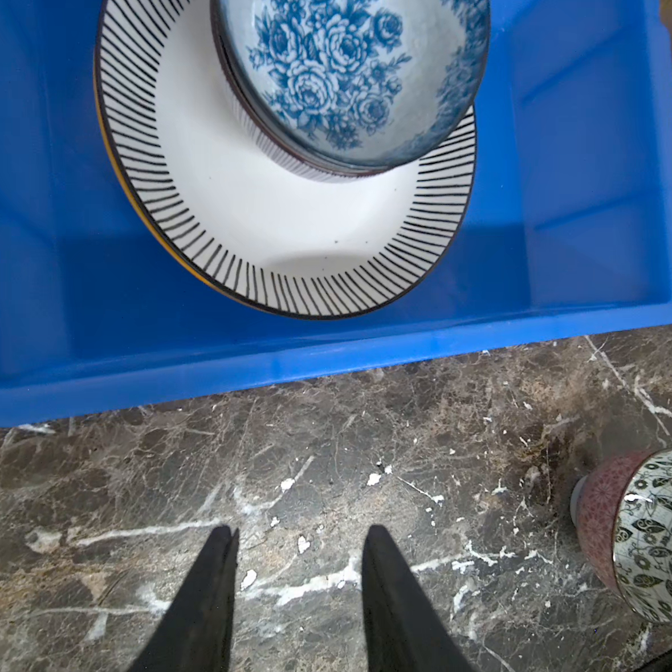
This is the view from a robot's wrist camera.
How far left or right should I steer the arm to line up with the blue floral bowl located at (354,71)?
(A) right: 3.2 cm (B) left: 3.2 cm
A
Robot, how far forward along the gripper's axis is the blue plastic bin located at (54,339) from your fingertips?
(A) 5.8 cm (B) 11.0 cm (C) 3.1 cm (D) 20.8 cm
B
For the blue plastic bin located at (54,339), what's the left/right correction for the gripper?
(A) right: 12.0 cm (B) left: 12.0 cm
B
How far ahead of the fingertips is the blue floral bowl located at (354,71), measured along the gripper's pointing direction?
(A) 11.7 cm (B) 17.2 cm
B
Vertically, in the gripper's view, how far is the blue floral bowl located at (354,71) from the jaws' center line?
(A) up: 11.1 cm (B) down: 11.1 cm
A
